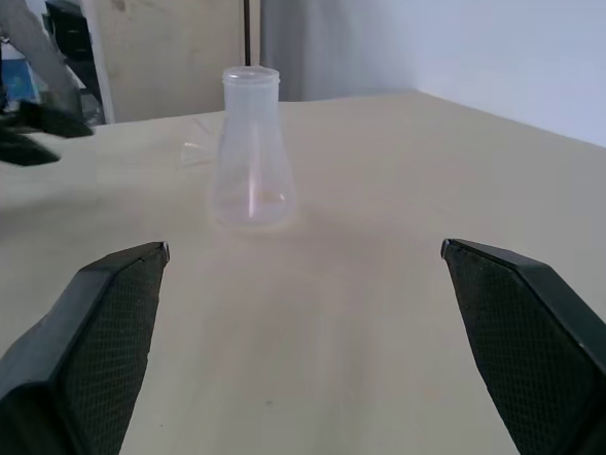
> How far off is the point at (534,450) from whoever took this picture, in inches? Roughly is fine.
3 in.
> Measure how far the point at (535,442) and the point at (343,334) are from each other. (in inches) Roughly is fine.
7 in.
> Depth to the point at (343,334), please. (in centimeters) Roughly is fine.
25 cm.
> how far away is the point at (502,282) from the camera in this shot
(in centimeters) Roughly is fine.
8 cm.
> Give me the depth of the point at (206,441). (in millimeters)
183 mm.
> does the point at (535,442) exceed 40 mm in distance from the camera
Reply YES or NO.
YES.
